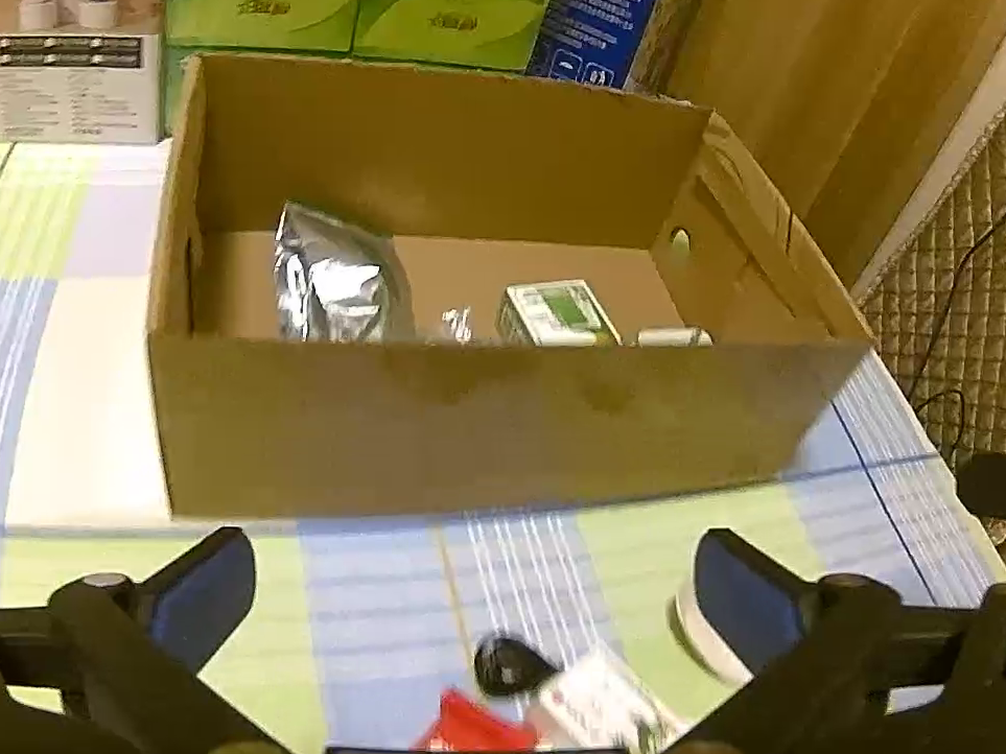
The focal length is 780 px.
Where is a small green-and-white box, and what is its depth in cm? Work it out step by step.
Position in the image: (535, 314)
Edge pixels: (499, 312), (605, 312)
Size in pixels = 605 − 499 = 106 px
Real size ≈ 6.6 cm
Distance from the camera = focal length × real size / size in pixels = 780 × 6.6 / 106 = 48.6 cm
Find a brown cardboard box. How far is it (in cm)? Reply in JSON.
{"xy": [494, 183], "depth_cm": 51.8}
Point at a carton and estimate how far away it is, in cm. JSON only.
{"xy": [419, 8], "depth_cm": 51.8}
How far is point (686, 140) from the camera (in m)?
0.519
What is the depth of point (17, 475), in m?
0.355
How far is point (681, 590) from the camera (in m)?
0.398
